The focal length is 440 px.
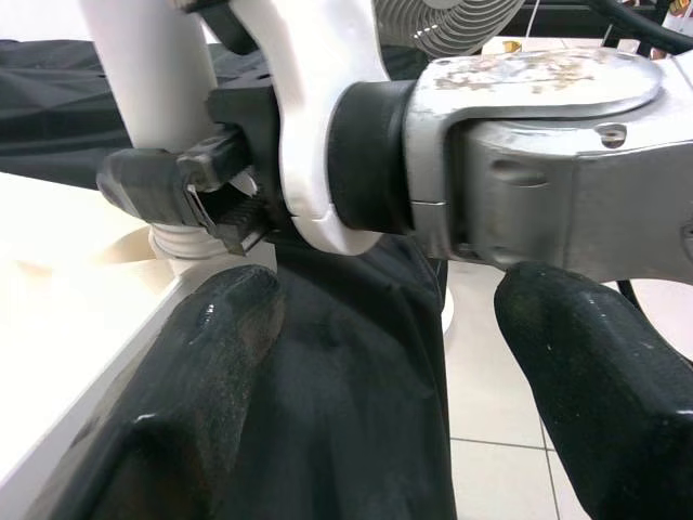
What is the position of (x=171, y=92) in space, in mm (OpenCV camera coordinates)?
(-53, -47, 128)

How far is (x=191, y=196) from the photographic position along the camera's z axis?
113 mm

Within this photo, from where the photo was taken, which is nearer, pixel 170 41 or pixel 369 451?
pixel 170 41

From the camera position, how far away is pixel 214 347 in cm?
6.7

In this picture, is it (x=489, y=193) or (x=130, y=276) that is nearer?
(x=489, y=193)

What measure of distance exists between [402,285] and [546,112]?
5.32 inches

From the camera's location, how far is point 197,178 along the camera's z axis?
0.353 feet

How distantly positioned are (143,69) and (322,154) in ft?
0.204

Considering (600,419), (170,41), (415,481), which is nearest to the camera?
(600,419)

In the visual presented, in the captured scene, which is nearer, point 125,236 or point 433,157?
point 433,157

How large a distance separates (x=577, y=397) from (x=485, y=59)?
3.28 inches

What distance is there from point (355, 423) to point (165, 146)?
0.119 metres

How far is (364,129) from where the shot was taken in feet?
0.337

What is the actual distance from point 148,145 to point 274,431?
108 mm

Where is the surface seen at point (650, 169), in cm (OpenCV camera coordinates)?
(5.9, -1.7, 8.9)

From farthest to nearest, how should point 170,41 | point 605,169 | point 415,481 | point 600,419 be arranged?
point 415,481
point 170,41
point 605,169
point 600,419

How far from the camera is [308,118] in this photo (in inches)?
4.05

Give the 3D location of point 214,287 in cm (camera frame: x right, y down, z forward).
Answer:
(-2.6, 0.6, 8.2)

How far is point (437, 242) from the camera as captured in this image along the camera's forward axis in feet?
0.372

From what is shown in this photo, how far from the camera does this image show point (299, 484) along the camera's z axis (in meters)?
0.152

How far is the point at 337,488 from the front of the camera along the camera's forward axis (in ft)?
0.502

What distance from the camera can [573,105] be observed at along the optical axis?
91 mm

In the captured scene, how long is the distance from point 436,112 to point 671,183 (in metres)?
0.050
